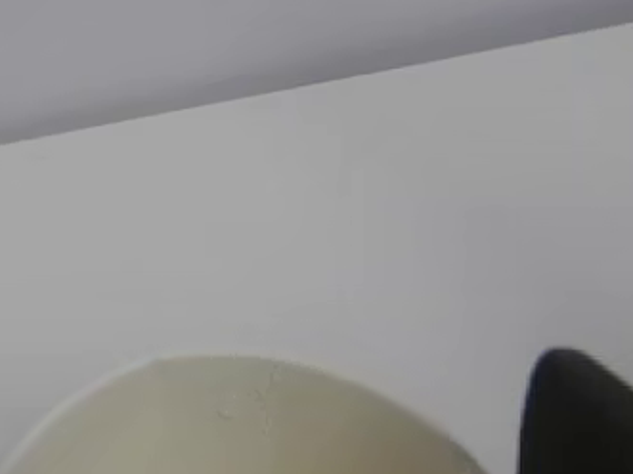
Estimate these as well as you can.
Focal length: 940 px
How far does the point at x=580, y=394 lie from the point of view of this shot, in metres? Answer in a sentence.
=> In camera coordinates, the point at x=580, y=394 has a depth of 0.110 m.
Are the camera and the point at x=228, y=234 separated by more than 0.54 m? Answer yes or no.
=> no
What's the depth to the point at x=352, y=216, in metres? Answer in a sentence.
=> From the lens, the point at x=352, y=216 is about 0.324 m away.
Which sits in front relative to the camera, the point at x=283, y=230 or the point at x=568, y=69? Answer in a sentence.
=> Between the point at x=283, y=230 and the point at x=568, y=69, the lens is nearest to the point at x=283, y=230.
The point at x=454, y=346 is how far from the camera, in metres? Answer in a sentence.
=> The camera sees the point at x=454, y=346 at a depth of 0.279 m.
